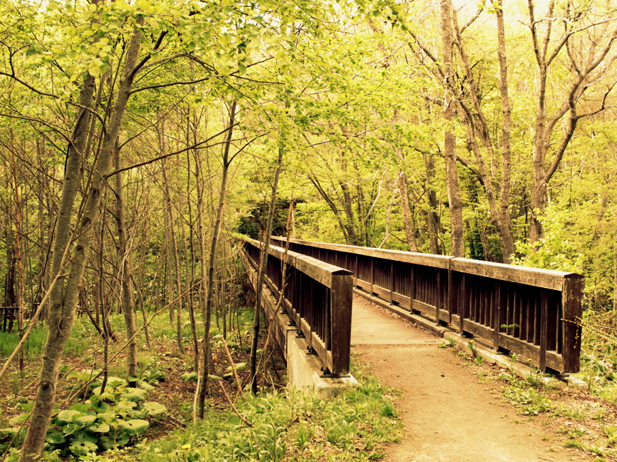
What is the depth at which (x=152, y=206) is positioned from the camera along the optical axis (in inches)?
418

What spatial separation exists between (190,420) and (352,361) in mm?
3501

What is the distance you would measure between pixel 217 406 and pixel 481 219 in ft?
51.9

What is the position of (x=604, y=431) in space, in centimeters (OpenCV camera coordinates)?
(226, 153, 368)

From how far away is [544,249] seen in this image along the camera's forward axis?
25.5ft

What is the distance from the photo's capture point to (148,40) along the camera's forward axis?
15.3 feet

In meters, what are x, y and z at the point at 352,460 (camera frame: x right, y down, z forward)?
(0.31, 1.64, 3.41)

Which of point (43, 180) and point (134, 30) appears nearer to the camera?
point (134, 30)

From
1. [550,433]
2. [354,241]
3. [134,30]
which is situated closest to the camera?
[550,433]

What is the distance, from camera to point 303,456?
346 centimetres

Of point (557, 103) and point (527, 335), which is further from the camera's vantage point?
point (557, 103)

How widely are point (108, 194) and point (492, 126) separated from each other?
1704 cm

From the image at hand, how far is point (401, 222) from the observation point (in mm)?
23375

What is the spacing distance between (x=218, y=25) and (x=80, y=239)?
2.27m

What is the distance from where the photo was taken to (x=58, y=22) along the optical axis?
535 cm

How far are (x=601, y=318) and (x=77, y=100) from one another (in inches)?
466

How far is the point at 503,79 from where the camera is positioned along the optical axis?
41.9 ft

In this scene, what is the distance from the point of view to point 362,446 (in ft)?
11.9

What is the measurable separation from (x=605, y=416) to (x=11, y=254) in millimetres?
13282

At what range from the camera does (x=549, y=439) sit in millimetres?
3697

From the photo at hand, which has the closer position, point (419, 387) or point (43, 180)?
point (419, 387)

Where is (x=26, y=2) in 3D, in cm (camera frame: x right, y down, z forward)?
(-351, -285, 590)

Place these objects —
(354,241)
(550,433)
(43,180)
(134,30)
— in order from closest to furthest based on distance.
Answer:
1. (550,433)
2. (134,30)
3. (43,180)
4. (354,241)
